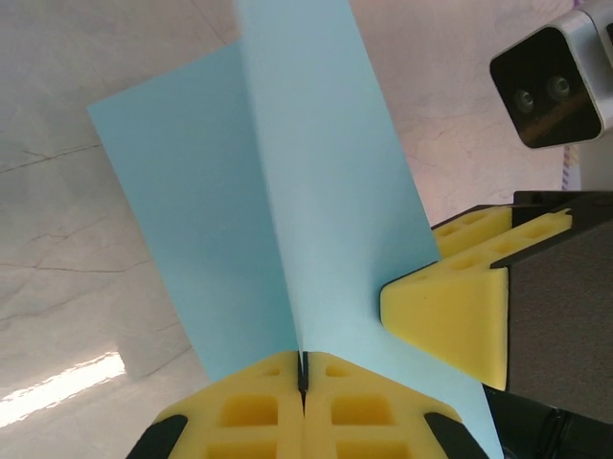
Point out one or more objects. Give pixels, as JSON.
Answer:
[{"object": "paper", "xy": [287, 182]}]

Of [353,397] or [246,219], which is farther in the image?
[246,219]

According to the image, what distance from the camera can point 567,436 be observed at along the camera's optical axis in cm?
31.9

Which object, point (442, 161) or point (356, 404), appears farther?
point (442, 161)

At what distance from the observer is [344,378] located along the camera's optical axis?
0.075 meters

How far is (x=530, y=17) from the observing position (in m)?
0.380

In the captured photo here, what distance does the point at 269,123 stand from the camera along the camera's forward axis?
4.34 inches

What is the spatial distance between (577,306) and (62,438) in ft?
0.609

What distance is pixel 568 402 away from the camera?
10.1 cm

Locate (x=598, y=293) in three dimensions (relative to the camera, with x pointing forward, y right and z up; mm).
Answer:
(98, 79, -17)

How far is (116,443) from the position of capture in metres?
0.162

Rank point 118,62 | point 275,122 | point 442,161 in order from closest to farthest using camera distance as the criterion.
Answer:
point 275,122, point 118,62, point 442,161

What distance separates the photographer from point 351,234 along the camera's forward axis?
118 mm

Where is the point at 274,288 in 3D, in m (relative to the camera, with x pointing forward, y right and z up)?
(0.126, -0.009, -0.019)

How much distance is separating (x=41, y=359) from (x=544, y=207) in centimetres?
19.7

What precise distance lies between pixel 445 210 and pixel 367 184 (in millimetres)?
223

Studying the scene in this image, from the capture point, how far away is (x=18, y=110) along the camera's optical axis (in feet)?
0.417

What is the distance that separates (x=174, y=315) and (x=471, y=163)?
28.5cm
